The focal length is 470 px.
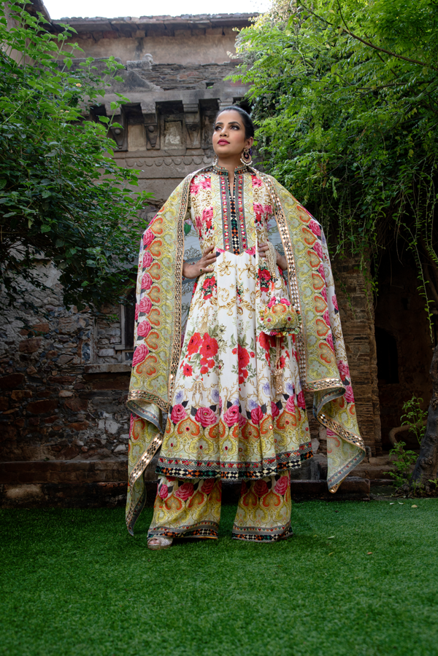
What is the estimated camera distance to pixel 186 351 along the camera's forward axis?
2.19 metres

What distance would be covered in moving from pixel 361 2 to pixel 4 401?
6195 millimetres

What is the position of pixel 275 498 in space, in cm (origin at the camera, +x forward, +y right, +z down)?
(208, 25, 76)

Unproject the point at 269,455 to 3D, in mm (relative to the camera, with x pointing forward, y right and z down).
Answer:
(1983, 216, 543)

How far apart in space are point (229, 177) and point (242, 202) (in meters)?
0.19

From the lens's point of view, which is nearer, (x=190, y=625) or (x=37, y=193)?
(x=190, y=625)

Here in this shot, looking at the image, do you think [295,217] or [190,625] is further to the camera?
[295,217]

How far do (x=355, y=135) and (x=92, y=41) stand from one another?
5.93 meters

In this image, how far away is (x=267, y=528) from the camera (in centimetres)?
205

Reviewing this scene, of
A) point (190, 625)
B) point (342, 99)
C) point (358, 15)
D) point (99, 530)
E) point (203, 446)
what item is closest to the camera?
point (190, 625)

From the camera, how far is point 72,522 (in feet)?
8.61

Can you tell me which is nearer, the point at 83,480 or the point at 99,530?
the point at 99,530

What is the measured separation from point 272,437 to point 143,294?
0.92 metres

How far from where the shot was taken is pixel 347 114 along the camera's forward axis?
441 centimetres

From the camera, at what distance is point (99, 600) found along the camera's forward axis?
4.63 feet

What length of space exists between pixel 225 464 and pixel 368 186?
3914 mm

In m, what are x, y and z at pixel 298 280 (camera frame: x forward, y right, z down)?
(2.37, 0.41, -0.24)

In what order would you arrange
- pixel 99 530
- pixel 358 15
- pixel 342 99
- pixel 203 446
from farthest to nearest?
1. pixel 342 99
2. pixel 358 15
3. pixel 99 530
4. pixel 203 446

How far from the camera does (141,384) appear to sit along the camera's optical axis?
7.01 ft

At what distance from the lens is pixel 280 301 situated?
213 cm

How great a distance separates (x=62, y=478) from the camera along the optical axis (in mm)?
4391

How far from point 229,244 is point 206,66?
6.19 meters

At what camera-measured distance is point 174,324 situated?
2.30m
